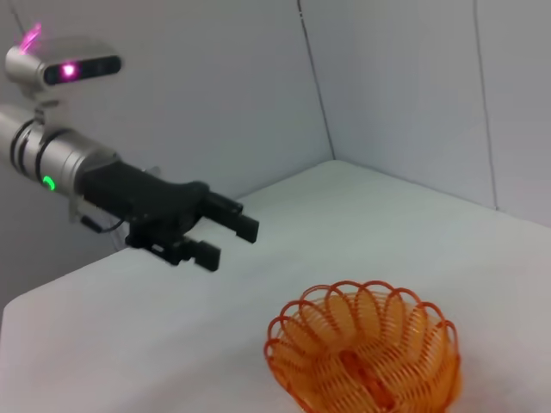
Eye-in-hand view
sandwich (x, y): can't see any sandwich
the basket at (x=366, y=356) distance from viewpoint (centimeters): 44
